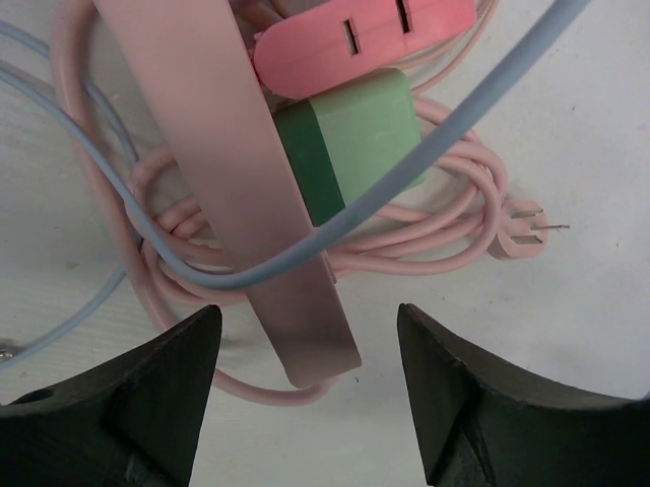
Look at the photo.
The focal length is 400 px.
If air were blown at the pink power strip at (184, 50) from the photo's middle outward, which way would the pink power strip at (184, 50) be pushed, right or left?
left
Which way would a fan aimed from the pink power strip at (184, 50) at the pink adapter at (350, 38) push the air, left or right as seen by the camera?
right
